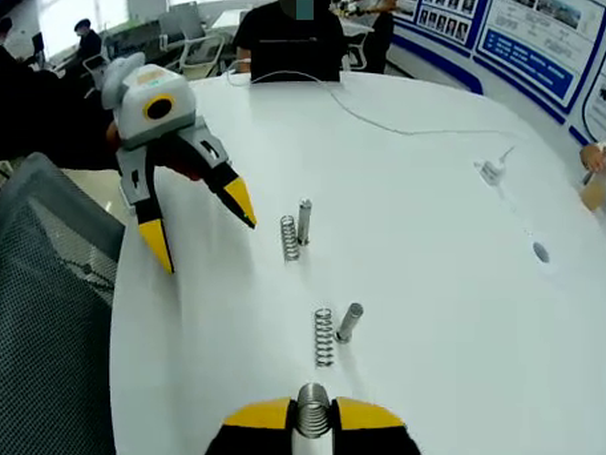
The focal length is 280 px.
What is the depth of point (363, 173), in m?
0.39
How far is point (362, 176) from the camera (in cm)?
38.2
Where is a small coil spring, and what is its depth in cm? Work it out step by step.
Position in the image: (323, 317)
Edges: (323, 307), (325, 366)
Span in pixels = √((325 − 323)² + (366 − 307)²) = 59 px
Real span ≈ 5.6 cm
Distance from the camera = focal length × real span ÷ span in pixels = 280 × 5.6 ÷ 59 = 26.6 cm
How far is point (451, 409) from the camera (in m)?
0.22
